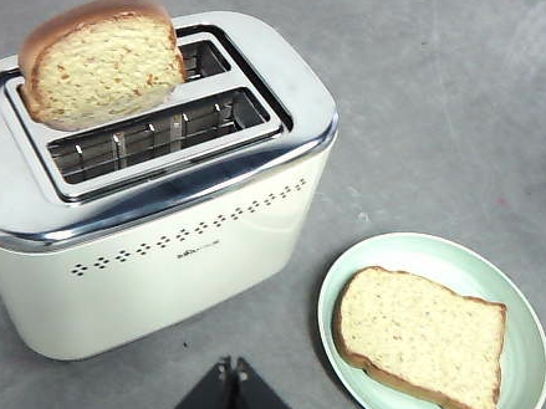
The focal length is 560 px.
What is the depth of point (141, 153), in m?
0.385
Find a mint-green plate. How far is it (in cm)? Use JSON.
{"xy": [430, 256], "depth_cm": 54.9}
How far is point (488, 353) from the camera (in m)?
0.477
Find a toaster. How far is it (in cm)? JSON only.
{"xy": [113, 230], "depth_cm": 32.3}
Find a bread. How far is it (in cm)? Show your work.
Pixel: (425, 340)
Endpoints: (335, 312), (499, 368)
Size in the image = √((499 - 335)² + (368 - 312)²) = 173 px
Physical size ≈ 14.1 cm
Depth = focal length × physical size / size in the image = 560 × 14.1 / 173 = 45.6 cm
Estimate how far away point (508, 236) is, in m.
0.592
